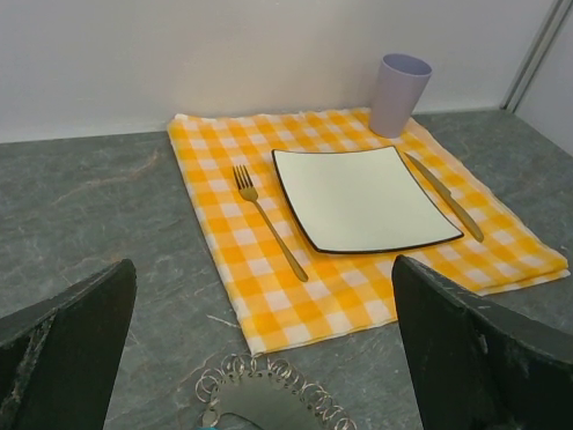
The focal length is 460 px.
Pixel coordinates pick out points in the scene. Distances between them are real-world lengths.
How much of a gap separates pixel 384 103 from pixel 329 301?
0.41 meters

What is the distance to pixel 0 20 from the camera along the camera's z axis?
56.5 cm

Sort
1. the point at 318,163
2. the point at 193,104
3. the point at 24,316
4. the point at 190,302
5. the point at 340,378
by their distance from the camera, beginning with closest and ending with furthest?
the point at 24,316, the point at 340,378, the point at 190,302, the point at 318,163, the point at 193,104

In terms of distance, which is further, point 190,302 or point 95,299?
point 190,302

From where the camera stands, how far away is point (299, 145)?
0.75 meters

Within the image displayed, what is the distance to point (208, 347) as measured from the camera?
0.46 m

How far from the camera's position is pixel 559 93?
92.4cm

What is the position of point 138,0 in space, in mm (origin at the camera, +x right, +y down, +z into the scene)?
(-205, -297, 612)

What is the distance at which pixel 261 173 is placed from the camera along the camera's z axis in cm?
67.5

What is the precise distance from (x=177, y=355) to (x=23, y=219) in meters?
0.27

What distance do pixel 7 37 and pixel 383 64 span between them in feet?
1.83

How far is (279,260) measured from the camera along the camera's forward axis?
0.55 metres

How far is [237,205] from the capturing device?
615 millimetres

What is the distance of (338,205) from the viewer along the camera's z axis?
63.0cm

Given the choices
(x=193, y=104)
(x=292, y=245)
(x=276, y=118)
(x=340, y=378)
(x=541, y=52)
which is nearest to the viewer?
(x=340, y=378)

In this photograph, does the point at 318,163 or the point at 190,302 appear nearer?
the point at 190,302

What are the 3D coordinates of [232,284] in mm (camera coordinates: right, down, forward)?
(-62, 79, 512)

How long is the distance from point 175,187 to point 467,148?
53.3 centimetres

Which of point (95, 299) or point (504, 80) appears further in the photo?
point (504, 80)

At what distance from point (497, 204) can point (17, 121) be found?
0.74m

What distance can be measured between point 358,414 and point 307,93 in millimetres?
564

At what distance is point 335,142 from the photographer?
77.1 centimetres

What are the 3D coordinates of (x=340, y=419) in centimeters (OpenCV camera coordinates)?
(5.0, 19.0, 42.3)
